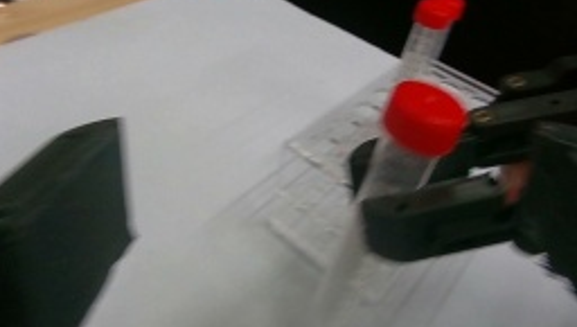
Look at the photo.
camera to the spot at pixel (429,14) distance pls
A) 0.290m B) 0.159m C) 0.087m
A) 0.290m
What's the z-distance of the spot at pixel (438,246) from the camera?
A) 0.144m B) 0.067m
A) 0.144m
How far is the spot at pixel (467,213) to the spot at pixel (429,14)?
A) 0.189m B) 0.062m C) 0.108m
A) 0.189m
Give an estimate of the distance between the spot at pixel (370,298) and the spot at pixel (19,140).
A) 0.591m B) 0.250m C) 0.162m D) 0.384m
B) 0.250m
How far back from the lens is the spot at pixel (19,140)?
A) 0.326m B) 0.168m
A) 0.326m
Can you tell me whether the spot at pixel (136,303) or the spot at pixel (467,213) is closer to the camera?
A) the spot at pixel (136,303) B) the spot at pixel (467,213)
B) the spot at pixel (467,213)
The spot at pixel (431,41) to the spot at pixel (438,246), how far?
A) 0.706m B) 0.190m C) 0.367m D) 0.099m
B) 0.190m
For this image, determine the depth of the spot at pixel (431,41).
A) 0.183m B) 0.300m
B) 0.300m
